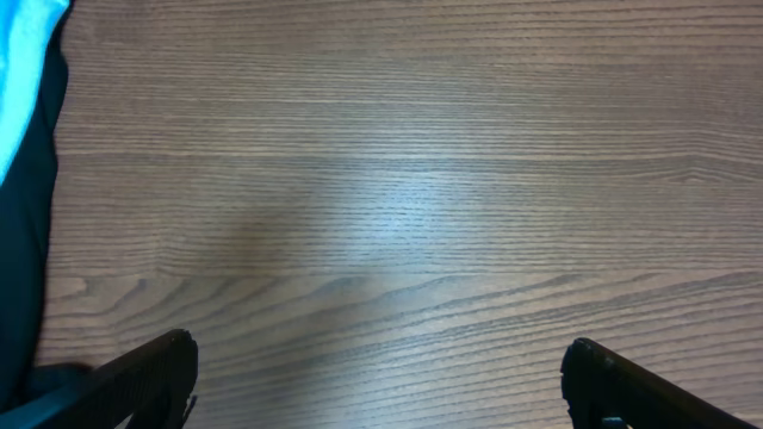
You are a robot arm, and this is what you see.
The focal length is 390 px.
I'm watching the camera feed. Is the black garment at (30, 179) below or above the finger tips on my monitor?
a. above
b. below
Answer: a
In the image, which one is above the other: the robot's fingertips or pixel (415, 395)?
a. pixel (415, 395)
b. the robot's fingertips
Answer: b
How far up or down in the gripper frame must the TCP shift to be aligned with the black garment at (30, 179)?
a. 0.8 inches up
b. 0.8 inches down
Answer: b
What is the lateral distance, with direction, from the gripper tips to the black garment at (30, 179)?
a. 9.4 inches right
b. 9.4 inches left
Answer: b
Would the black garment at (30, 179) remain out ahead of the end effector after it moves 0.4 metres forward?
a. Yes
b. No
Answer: b
